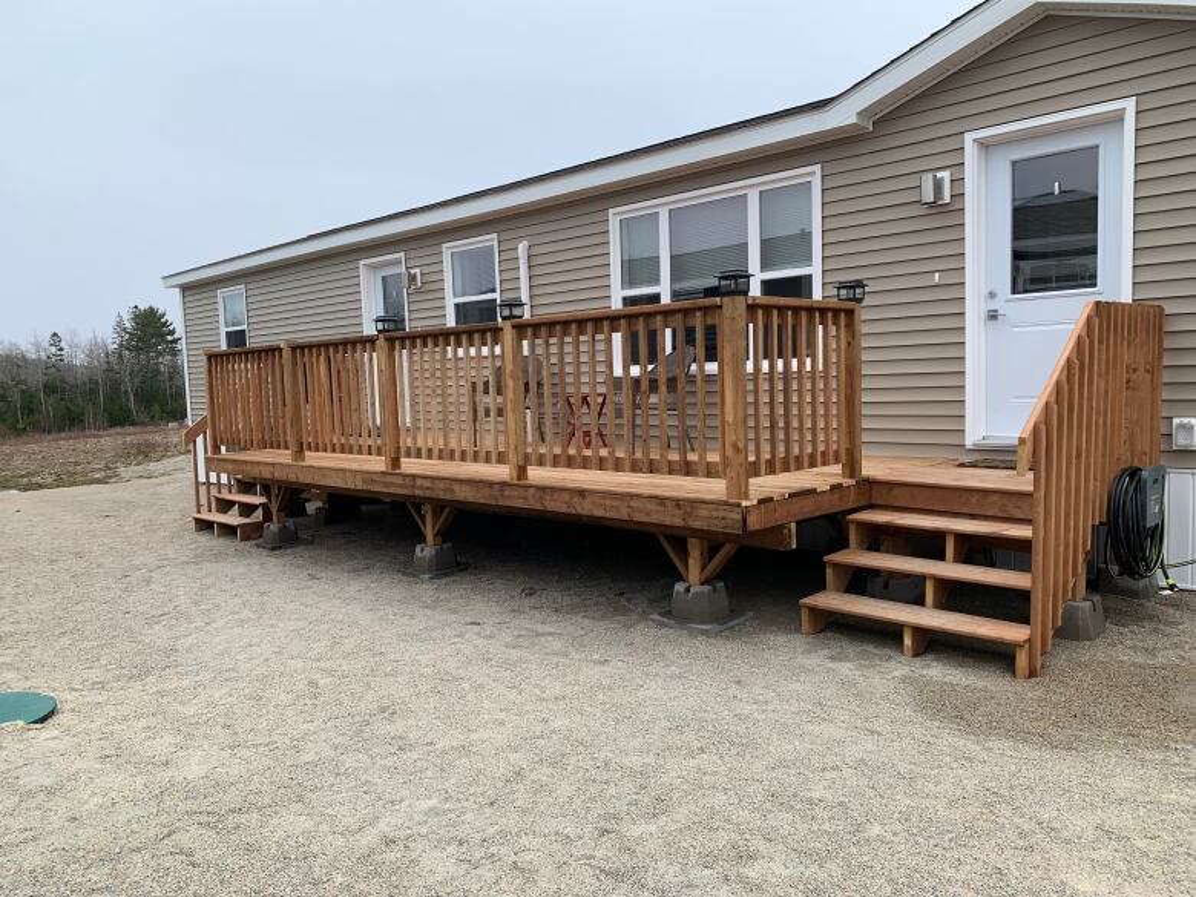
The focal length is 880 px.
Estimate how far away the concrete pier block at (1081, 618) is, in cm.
408.2
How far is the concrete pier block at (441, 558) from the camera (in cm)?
608.6
